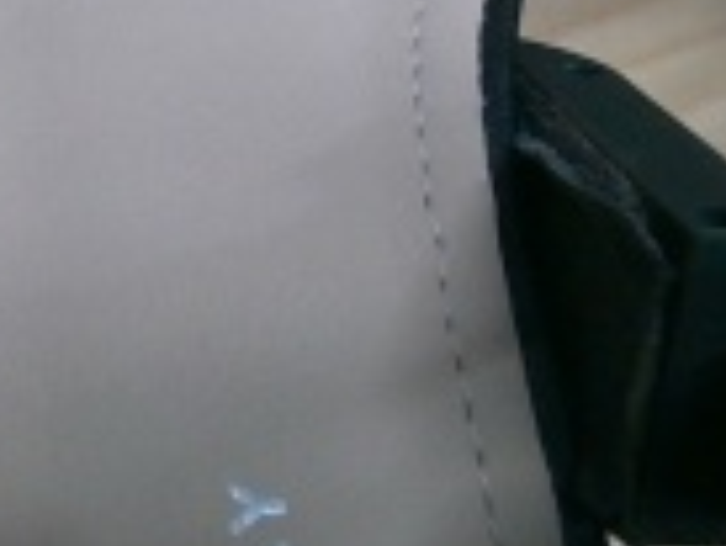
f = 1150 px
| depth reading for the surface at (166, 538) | 3.1 inches. |
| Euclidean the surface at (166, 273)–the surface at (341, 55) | 0.8 inches. |
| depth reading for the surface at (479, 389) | 3.4 inches. |
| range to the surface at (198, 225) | 3.3 inches. |
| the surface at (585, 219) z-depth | 3.4 inches. |
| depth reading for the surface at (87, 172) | 3.2 inches. |
